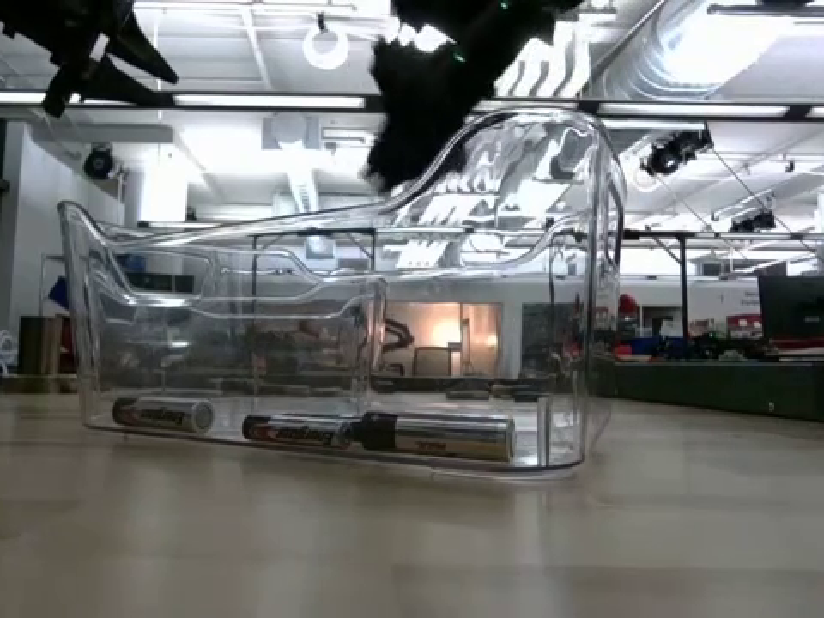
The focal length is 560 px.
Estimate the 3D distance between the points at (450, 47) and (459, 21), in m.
0.040
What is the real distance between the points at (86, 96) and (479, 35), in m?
0.384
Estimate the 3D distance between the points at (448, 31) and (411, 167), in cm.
13.6
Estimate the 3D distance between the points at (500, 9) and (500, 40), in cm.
2.6
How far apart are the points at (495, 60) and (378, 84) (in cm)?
12.1
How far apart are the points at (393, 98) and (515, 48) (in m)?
0.124
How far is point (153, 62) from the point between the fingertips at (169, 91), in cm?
4.0
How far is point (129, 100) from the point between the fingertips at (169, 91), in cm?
4.0
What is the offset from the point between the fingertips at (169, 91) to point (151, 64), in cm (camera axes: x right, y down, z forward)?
-0.4, -1.1, -4.0
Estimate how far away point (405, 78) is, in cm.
44.6
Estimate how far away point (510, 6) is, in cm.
49.3
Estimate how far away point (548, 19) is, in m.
0.490
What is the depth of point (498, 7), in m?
0.495
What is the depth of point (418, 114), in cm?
48.0
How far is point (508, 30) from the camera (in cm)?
49.6
